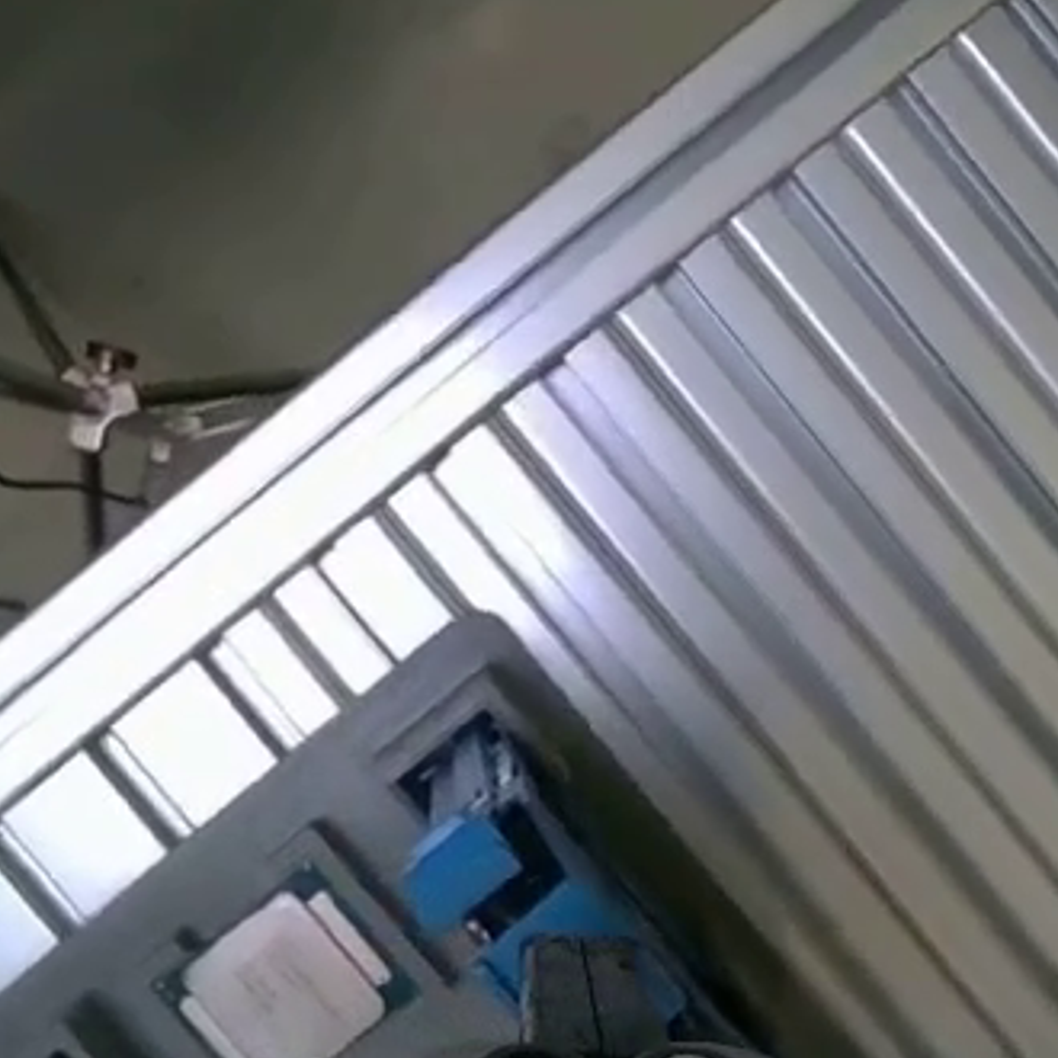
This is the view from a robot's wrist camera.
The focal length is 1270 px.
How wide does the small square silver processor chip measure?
48 mm
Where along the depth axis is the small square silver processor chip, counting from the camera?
319 mm
